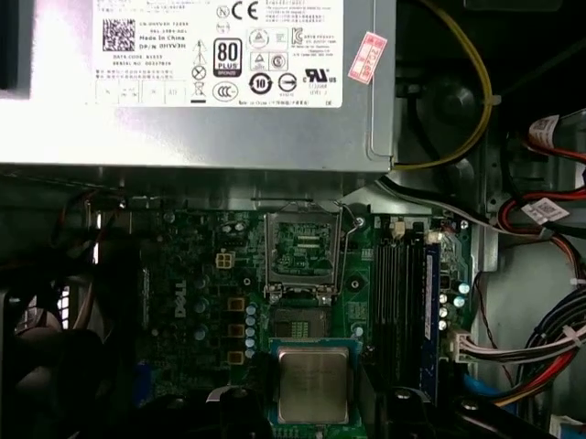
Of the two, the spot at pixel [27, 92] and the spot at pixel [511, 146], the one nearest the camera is the spot at pixel [27, 92].
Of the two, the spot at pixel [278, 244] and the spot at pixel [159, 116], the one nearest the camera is the spot at pixel [159, 116].
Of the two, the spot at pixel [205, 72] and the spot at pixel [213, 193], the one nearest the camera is the spot at pixel [205, 72].
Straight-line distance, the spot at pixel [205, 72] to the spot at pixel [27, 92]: 5.6 centimeters.
